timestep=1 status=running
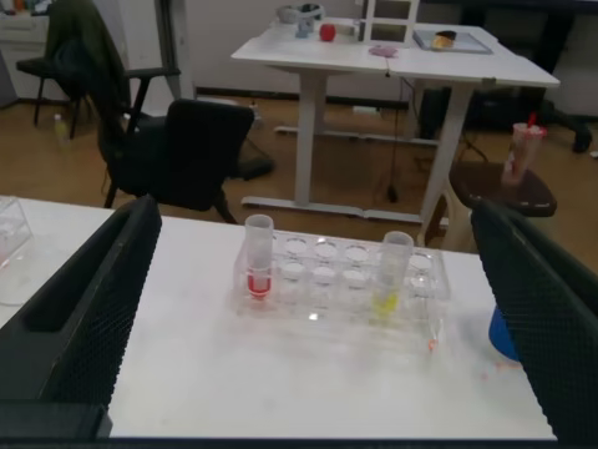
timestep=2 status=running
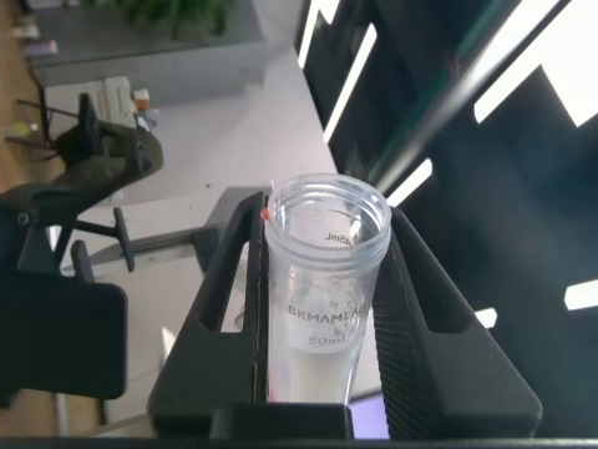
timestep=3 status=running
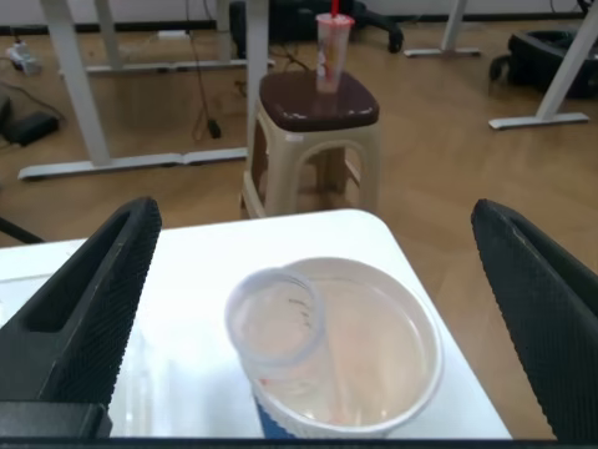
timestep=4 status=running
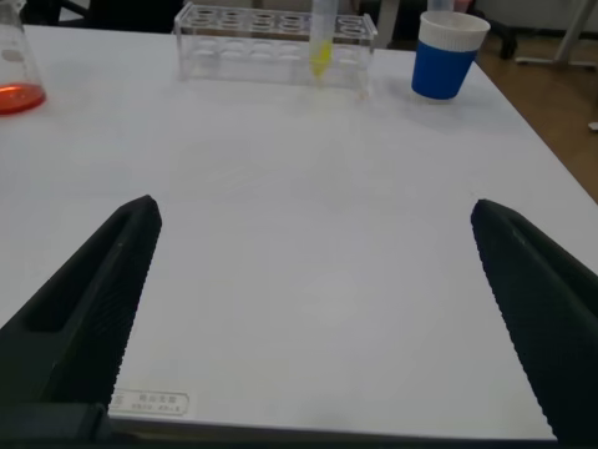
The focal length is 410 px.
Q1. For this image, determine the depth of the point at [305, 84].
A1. approximately 0.52 m

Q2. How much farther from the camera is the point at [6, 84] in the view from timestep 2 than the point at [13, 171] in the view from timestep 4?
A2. 1.92 m

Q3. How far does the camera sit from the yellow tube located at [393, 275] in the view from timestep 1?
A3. approximately 0.44 m

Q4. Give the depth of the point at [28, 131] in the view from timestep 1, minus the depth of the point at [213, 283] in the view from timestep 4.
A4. 2.34 m

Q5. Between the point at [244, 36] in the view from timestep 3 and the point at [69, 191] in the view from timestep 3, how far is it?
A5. approximately 1.47 m

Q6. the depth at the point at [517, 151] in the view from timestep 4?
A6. approximately 0.44 m

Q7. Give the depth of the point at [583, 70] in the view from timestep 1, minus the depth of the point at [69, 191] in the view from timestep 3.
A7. 1.48 m

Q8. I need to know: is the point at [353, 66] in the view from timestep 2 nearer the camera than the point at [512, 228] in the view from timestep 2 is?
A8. no

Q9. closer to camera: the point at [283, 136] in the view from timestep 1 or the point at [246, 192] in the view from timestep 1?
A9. the point at [246, 192] in the view from timestep 1

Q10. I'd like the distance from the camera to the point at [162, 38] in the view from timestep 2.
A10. approximately 2.94 m

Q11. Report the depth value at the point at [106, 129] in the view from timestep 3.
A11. approximately 1.76 m

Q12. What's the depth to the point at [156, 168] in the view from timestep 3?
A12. approximately 1.57 m

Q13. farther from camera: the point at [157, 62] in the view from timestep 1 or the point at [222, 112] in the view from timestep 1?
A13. the point at [157, 62] in the view from timestep 1

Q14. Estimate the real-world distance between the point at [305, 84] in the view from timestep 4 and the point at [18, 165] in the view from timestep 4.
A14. approximately 0.34 m

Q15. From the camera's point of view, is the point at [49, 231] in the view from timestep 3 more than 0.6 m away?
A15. yes

